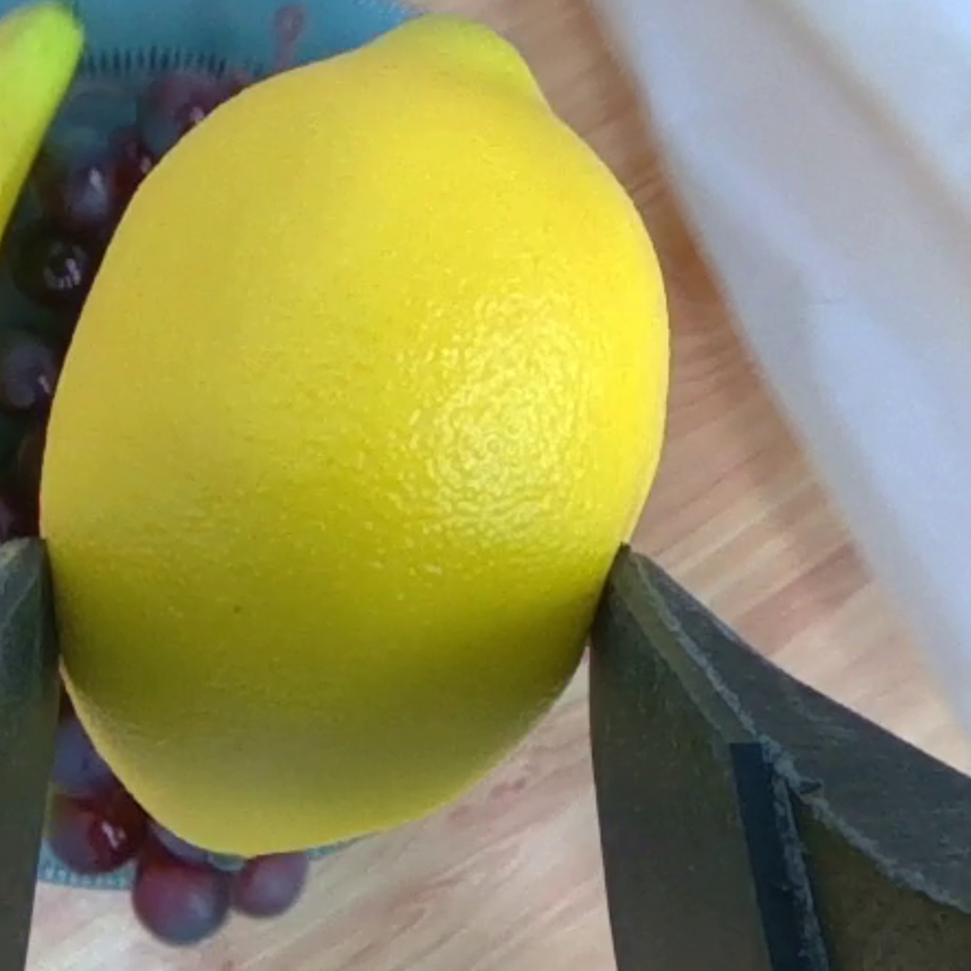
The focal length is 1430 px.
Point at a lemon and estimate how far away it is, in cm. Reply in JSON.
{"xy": [362, 402], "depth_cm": 12.5}
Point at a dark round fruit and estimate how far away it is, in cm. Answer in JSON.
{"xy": [255, 899], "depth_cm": 29.8}
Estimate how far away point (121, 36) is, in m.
0.325
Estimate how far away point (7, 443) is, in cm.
30.4
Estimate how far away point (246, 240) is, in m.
0.130
